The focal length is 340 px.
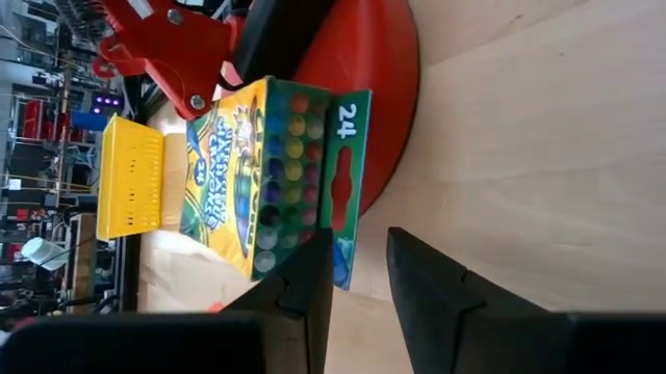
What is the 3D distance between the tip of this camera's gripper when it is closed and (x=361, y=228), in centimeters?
4.8

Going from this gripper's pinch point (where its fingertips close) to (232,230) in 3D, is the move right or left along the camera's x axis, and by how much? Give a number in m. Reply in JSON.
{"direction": "left", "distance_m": 0.052}

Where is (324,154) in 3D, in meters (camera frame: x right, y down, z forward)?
(-0.003, -0.012, 0.132)

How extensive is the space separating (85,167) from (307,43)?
6.38 m

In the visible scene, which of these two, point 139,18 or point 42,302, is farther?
point 42,302

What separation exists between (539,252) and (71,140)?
21.149 feet

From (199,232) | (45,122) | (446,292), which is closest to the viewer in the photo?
(446,292)

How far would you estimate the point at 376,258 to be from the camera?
0.15 meters

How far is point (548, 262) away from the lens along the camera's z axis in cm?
9.8

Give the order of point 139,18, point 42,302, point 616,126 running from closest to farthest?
point 616,126, point 139,18, point 42,302

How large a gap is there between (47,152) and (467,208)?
6305 millimetres

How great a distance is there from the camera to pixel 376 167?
13.7 cm

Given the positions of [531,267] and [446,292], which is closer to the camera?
[446,292]

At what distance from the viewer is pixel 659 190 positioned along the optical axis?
0.08 meters

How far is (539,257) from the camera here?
0.10 meters

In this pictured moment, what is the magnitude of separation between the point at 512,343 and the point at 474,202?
0.08m

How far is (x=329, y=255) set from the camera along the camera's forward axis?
8.7cm

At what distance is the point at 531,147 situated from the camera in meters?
0.10

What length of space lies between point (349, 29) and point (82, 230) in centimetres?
178.7

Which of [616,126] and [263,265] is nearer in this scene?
[616,126]

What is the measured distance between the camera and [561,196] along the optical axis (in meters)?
0.10

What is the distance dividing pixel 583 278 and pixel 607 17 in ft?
0.23

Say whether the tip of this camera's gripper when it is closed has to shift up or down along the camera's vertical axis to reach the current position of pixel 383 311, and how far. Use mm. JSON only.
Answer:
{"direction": "down", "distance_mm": 35}

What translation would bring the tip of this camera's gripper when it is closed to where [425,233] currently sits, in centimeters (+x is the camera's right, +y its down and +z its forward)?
(2.6, 0.0, 2.1)

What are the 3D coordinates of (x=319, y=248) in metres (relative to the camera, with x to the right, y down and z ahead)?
(-0.003, 0.016, 0.087)

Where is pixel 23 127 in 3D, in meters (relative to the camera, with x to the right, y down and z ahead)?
(-4.269, -0.800, 4.646)

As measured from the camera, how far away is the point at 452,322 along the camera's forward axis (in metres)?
0.06
